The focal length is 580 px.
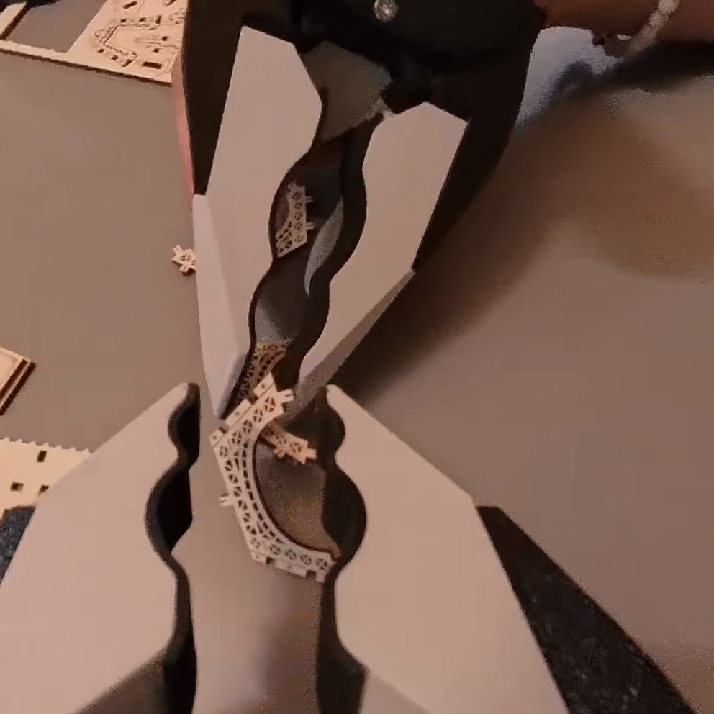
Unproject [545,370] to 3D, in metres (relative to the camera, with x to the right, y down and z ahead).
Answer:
(0.062, 0.008, 0.213)

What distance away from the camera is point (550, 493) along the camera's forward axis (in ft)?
0.624

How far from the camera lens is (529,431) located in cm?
20.1

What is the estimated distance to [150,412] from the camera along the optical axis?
0.382ft

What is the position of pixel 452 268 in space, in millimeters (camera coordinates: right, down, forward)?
(33, -30, 235)

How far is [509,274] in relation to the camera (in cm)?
23.4

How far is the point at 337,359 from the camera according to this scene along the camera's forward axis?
182 mm

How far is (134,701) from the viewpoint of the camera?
0.058m

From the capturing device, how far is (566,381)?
0.691 feet

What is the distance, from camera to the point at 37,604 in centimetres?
6.7

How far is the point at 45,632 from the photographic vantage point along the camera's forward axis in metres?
0.063
